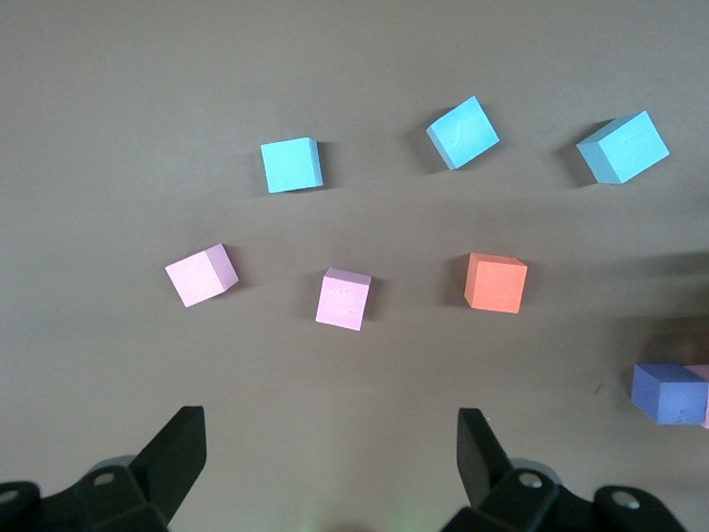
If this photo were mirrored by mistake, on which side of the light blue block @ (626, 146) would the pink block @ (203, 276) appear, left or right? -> Right.
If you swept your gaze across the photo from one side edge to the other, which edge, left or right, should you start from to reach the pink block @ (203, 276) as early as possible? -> Left.
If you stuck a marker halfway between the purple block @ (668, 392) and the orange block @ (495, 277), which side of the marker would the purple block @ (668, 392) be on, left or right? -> Right.
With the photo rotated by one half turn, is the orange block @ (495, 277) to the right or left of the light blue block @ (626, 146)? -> Right.
